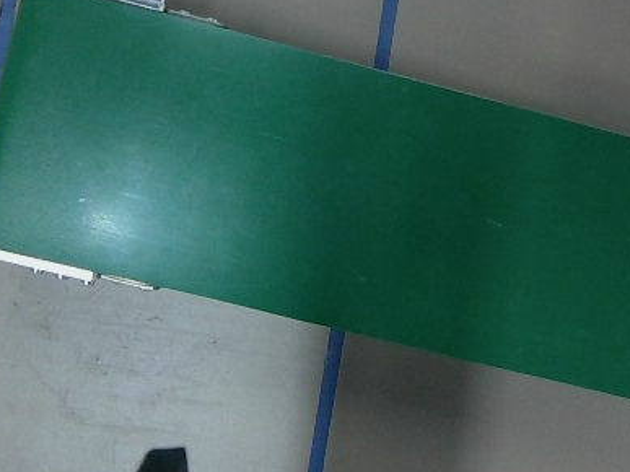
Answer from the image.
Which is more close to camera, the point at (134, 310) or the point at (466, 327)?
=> the point at (466, 327)
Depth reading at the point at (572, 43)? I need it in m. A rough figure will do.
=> 0.49 metres
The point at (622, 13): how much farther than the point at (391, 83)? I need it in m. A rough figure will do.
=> 0.07 metres
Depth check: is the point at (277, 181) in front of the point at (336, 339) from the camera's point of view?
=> yes
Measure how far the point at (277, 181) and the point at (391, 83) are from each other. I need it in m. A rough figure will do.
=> 0.09 metres
